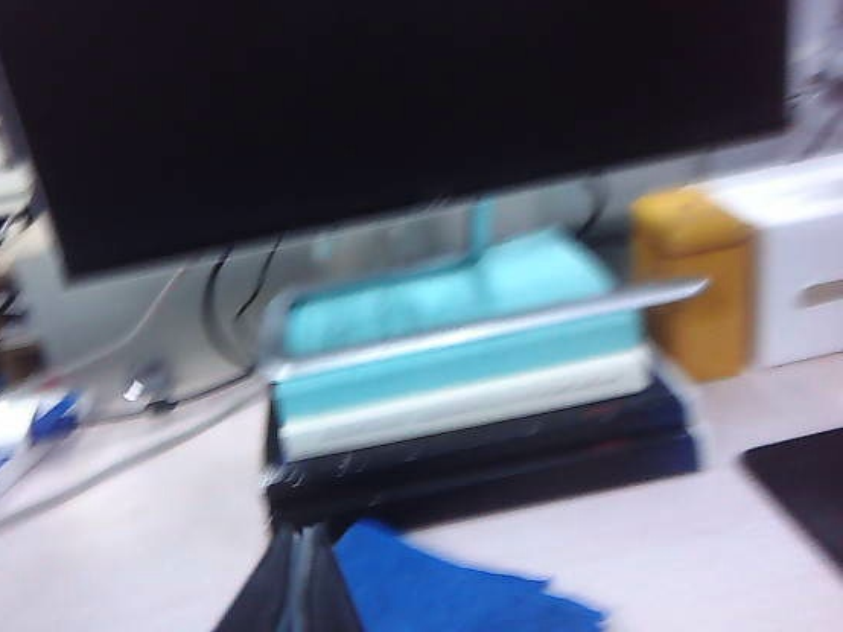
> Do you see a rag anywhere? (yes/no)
yes
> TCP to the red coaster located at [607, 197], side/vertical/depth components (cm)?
I can't answer that: there isn't a red coaster in the photo.
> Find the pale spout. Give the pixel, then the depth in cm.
This image doesn't seem to have a pale spout in it.
